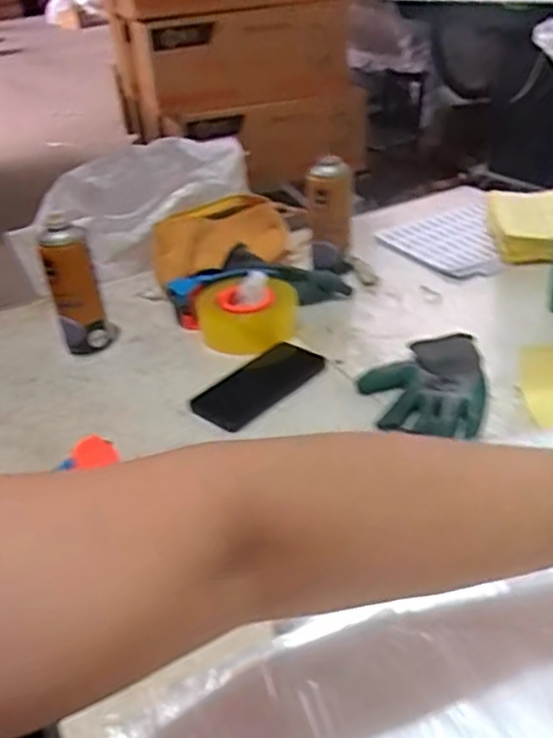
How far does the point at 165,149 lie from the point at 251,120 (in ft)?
4.382

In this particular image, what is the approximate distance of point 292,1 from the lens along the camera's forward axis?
2.473 meters

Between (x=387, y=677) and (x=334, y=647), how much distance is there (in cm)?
3.9

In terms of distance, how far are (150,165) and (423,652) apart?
1.089 m

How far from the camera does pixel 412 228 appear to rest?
3.652 ft

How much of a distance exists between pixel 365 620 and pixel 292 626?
5.2 centimetres

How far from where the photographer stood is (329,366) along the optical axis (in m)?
0.787

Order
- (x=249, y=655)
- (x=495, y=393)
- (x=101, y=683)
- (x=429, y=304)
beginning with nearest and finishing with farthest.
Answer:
(x=101, y=683) → (x=249, y=655) → (x=495, y=393) → (x=429, y=304)

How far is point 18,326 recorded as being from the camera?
970mm

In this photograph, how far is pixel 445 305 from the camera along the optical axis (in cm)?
91.0

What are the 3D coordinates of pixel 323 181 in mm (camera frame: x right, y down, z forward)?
(67, -270, 937)

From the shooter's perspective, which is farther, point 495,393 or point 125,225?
point 125,225

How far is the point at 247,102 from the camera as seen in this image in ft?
8.103

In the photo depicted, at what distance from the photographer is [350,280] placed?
0.981 metres

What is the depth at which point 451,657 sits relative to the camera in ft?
1.346

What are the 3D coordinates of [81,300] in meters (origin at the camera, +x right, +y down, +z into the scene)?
(-0.250, -0.088, 0.826)

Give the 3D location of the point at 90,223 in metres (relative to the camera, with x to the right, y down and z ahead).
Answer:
(-0.299, -0.234, 1.037)

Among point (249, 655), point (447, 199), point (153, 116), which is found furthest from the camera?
point (153, 116)

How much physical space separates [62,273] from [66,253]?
26 millimetres

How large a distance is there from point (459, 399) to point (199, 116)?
2.145 m

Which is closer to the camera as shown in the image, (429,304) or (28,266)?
(429,304)

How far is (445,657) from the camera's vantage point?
0.411 meters

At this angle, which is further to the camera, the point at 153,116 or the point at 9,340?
the point at 153,116
